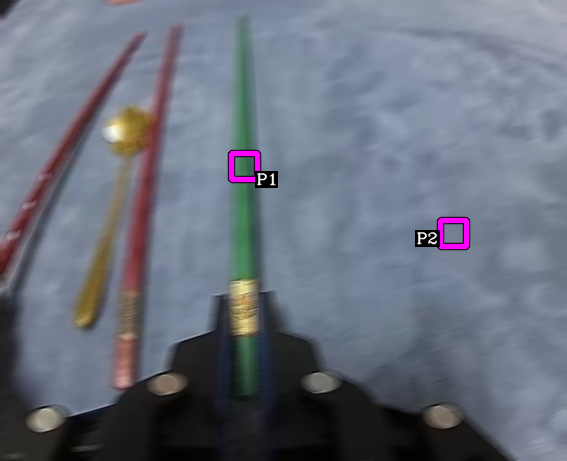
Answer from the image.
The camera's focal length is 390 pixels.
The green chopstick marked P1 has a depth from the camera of 0.172 m.
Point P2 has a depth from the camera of 0.149 m.
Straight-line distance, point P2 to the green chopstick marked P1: 0.094 m.
